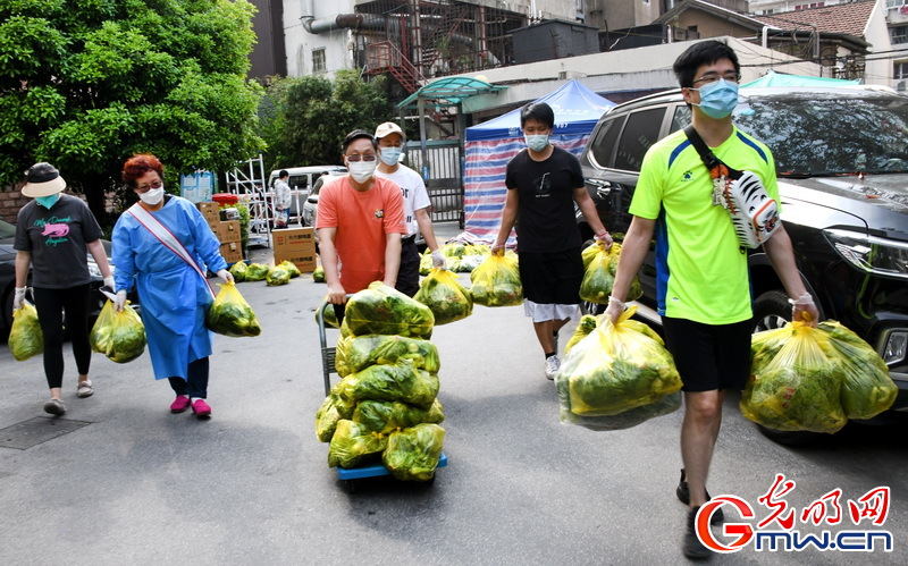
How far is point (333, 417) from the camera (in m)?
4.23
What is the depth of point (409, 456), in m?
3.89
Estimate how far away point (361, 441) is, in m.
3.93
